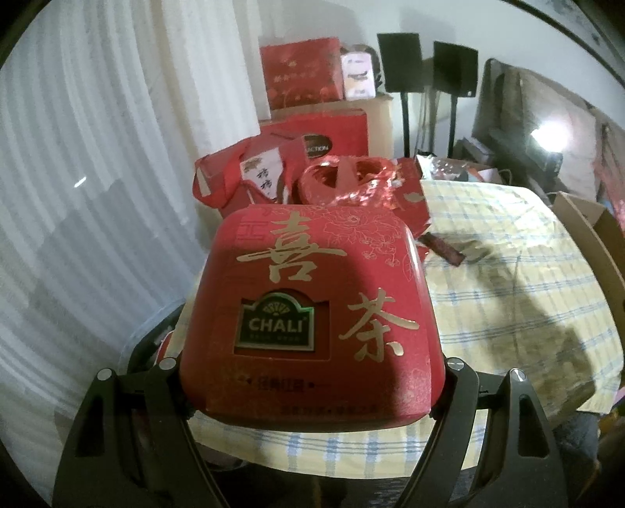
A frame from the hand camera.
Looking at this photo, what's the depth of the point at [216, 125] (cm)? Answer in JSON. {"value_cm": 37.1}
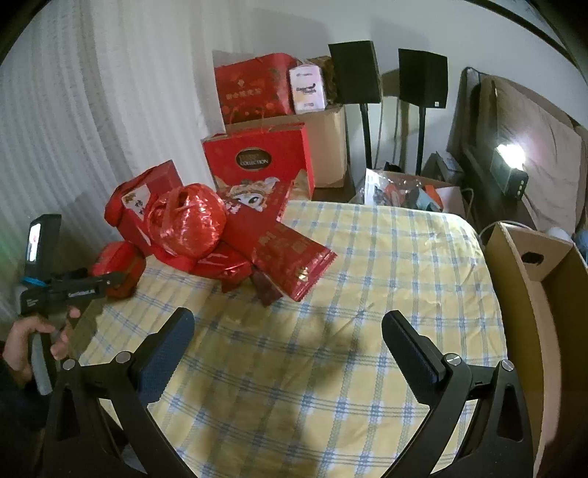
Looking at this photo, what's the depth of the point at [461, 249] (cm)? Answer in JSON. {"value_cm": 24.6}
